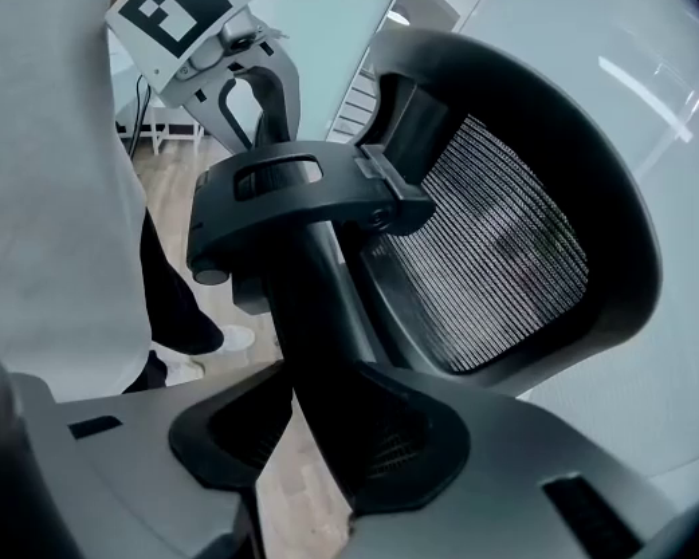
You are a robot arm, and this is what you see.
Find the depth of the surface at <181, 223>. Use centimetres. 85.7 centimetres.
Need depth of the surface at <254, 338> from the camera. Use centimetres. 84.7 centimetres.
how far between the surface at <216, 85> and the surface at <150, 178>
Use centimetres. It comes to 146.3 centimetres.
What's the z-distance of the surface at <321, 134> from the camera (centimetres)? Roughly 171.1 centimetres from the viewpoint.
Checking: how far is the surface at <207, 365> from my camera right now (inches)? 27.4 inches, roughly.
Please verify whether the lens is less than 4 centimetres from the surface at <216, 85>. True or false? False.
